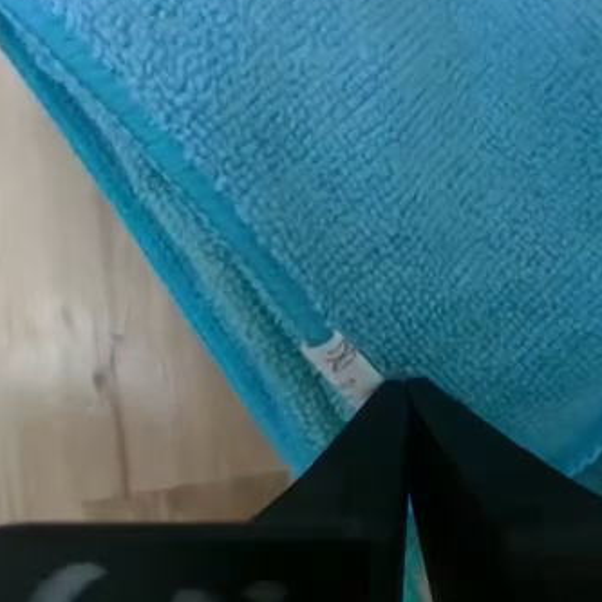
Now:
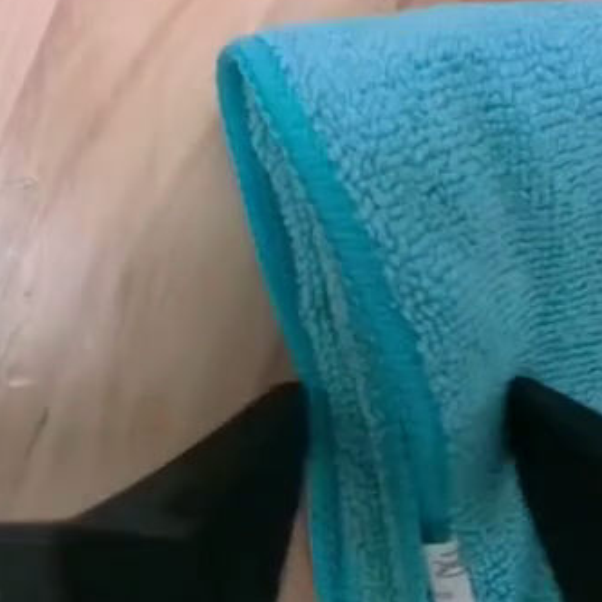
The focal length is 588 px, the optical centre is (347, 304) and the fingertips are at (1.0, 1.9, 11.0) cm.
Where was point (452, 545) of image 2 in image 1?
[336, 339]
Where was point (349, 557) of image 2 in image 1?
[268, 380]
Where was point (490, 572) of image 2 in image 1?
[383, 348]
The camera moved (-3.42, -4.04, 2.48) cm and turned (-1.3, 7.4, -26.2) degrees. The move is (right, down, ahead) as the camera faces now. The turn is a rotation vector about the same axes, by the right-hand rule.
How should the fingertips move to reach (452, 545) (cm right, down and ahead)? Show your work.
In image 1: (336, 339)
Lens distortion: small
With the camera's turn undone = (336, 339) rotated by (1.3, -7.4, 26.2) degrees = (251, 301)
Disparity in y = 301 - 545 = -244 px
Pixels from centre = 301 - 304 = -3 px
Depth = (focal length · move down - pixels from centre · move ahead) / disparity = (588 · (-4.04) - (-3) · 2.48) / (-244) = (-2375.52 - (-7.44)) / (-244) = -2368.08 / (-244) = 9.7 cm
Right of the camera = (x - centre x) · depth / focal length = (452 - 347) · 9.7 / 588 = 1.7 cm
Down from the camera = (y - centre y) · depth / focal length = (545 - 304) · 9.7 / 588 = 4.0 cm
From the fingertips = (right, down, depth) - fingertips = (1.7, 4.0, 9.7) - (1.0, 1.9, 11.0) = (0.7, 2.1, -1.3) cm
Is that point where the fingertips would close? maybe
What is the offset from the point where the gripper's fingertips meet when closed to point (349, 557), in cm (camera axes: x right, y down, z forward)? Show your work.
In image 1: (268, 380)
Lens distortion: small
With the camera's turn undone = (268, 380) rotated by (1.3, -7.4, 26.2) degrees = (168, 308)
Disparity in y = 308 - 557 = -249 px
Pixels from centre = 308 - 304 = 4 px
Depth = (focal length · move down - pixels from centre · move ahead) / disparity = (588 · (-4.04) - 4 · 2.48) / (-249) = (-2375.52 - 9.92) / (-249) = -2385.44 / (-249) = 9.6 cm
Right of the camera = (x - centre x) · depth / focal length = (349 - 347) · 9.6 / 588 = 0.0 cm
Down from the camera = (y - centre y) · depth / focal length = (557 - 304) · 9.6 / 588 = 4.1 cm
From the fingertips = (right, down, depth) - fingertips = (0.0, 4.1, 9.6) - (1.0, 1.9, 11.0) = (-1.0, 2.2, -1.4) cm
Is that point where the fingertips would close? maybe
